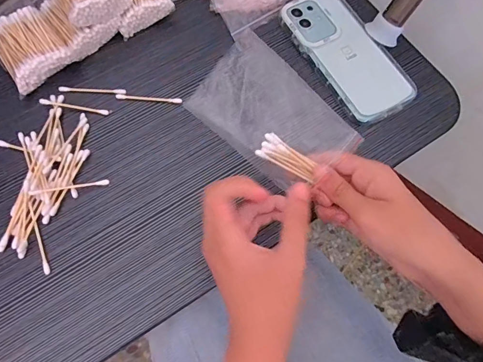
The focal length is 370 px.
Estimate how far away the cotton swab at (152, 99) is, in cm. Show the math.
Edges: (114, 96), (182, 101)
Actual size: about 7.1 cm
Size in pixels = sqrt((182 - 114)^2 + (101 - 96)^2) = 68 px
Distance = focal length * actual size / size in pixels = 370 * 7.1 / 68 = 38.6 cm
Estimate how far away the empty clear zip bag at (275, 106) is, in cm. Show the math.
Edges: (235, 38), (355, 150)
Actual size: about 13.0 cm
Size in pixels = sqrt((355 - 235)^2 + (150 - 38)^2) = 164 px
Distance = focal length * actual size / size in pixels = 370 * 13.0 / 164 = 29.3 cm
